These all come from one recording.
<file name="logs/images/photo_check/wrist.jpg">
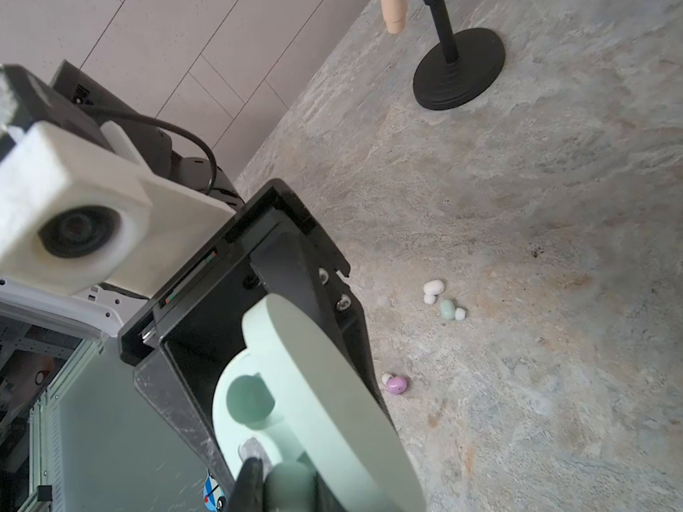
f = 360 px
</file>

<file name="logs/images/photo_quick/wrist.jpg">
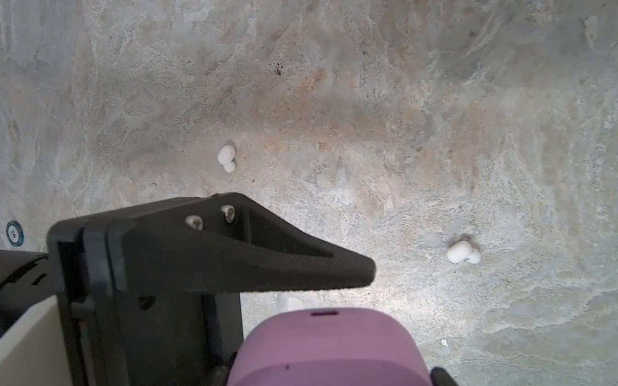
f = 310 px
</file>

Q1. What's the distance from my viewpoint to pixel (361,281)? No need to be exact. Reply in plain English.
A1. 11 cm or so.

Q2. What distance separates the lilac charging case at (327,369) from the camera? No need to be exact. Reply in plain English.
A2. Its depth is about 8 cm.

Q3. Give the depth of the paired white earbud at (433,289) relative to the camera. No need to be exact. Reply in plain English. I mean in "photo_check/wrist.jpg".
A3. Depth: 42 cm.

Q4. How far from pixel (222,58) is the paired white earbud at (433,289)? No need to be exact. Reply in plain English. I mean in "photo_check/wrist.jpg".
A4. roughly 57 cm

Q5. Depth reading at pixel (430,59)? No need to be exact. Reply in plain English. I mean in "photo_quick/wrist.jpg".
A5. Pixel (430,59) sits about 27 cm away.

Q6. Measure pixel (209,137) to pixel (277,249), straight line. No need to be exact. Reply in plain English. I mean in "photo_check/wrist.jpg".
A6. It's about 68 cm.

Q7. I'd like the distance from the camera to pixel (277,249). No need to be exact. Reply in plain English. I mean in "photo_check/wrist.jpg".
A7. Approximately 13 cm.

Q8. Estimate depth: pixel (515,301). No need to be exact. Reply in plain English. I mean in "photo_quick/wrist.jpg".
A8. Maybe 26 cm.

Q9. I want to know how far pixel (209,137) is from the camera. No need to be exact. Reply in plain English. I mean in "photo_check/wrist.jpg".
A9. Around 72 cm.

